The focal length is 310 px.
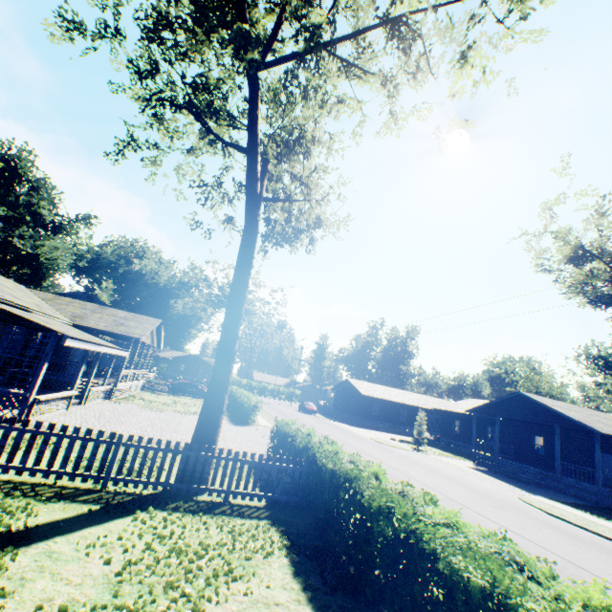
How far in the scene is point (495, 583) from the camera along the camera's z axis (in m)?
3.37

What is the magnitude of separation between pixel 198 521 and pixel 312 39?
13.3 m

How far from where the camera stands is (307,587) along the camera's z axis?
17.6 feet

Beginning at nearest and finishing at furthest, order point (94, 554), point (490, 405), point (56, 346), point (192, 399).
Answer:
point (94, 554) → point (56, 346) → point (490, 405) → point (192, 399)

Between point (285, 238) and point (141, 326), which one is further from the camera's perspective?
point (141, 326)

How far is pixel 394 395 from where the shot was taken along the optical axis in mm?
49500

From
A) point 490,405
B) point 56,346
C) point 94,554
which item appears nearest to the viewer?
point 94,554

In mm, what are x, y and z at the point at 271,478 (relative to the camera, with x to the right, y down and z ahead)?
(-1001, 4949, 8773)

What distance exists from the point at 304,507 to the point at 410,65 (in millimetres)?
15362

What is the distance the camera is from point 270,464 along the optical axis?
28.9 feet

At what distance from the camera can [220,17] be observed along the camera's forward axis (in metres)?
9.36

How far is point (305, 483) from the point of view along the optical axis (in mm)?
8734

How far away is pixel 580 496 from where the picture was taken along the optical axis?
2159cm

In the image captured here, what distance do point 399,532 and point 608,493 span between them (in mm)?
24432

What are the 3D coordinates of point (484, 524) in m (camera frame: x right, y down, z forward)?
(6.36, 7.79, 10.91)

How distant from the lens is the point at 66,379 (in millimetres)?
20500

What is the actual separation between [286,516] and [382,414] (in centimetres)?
4214

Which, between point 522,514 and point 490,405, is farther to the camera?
point 490,405

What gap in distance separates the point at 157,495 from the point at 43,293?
25369 millimetres

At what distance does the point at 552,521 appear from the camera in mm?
13273

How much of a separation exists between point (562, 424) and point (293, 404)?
1999 inches

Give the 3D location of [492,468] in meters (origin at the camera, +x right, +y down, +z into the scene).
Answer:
(15.71, 13.62, 25.72)

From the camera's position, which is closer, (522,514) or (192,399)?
(522,514)
